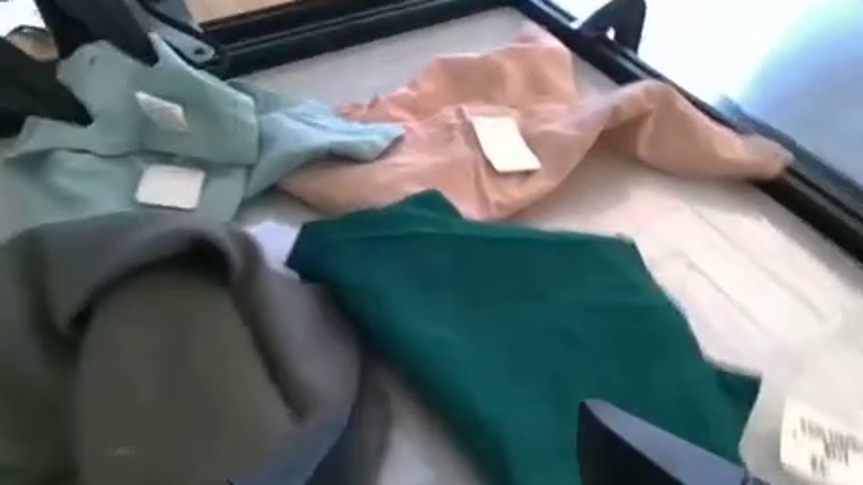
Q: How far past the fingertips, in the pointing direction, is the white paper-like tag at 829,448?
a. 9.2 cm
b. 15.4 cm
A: b
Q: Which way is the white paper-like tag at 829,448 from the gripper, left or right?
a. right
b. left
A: a
